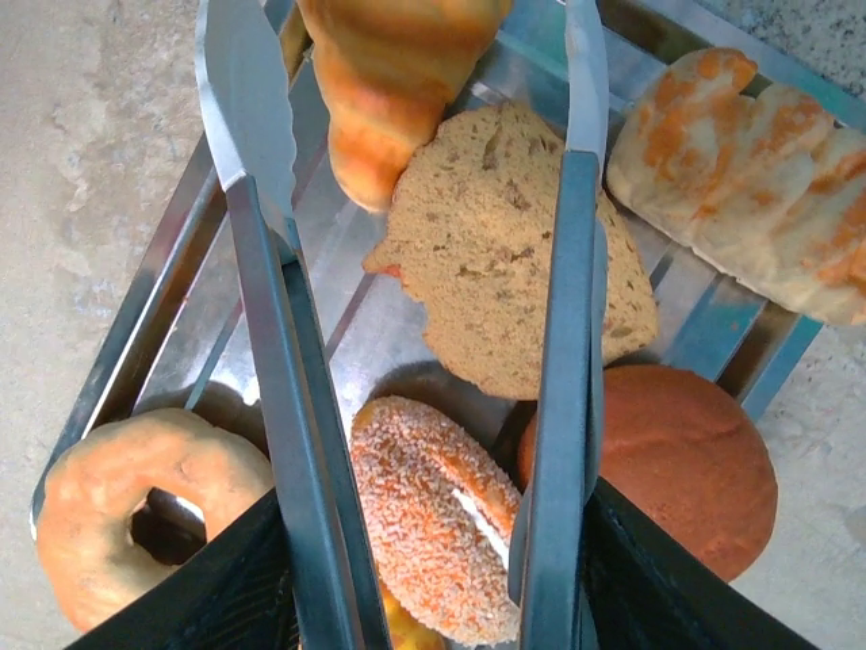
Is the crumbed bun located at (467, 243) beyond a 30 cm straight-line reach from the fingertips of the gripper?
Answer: Nope
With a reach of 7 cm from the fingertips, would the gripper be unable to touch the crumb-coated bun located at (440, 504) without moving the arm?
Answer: Yep
